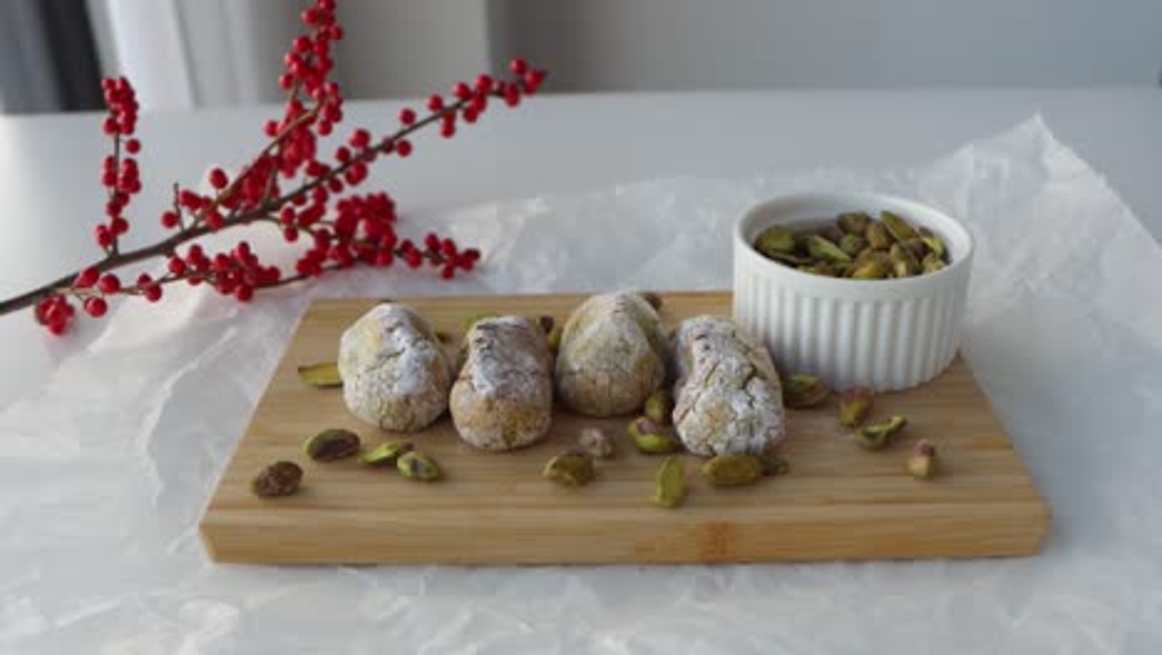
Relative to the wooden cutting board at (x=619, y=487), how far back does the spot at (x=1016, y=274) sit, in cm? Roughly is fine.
18cm

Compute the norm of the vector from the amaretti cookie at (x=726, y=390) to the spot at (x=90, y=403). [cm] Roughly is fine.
26cm

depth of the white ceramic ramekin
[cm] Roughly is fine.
69cm

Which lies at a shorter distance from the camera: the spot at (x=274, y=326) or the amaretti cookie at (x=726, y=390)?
The amaretti cookie at (x=726, y=390)

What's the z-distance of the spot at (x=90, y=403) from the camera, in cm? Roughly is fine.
74cm

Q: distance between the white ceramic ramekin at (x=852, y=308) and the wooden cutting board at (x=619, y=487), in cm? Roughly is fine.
12cm

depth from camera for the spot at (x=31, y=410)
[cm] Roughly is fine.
73cm

